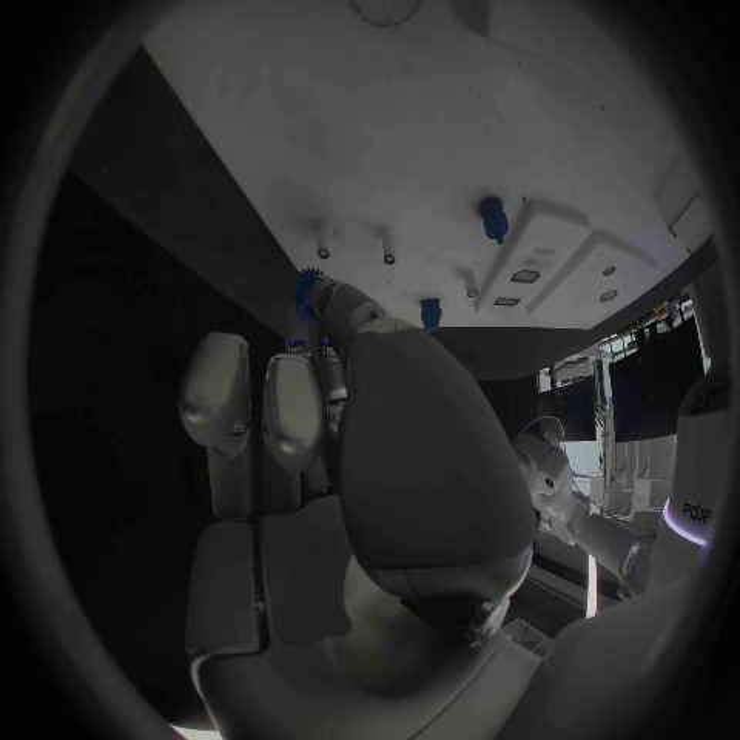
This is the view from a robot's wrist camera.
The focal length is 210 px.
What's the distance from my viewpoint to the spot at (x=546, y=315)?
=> Its depth is about 0.19 m.
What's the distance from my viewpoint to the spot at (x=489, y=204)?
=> Its depth is about 0.09 m.
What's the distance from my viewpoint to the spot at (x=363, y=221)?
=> Its depth is about 0.11 m.
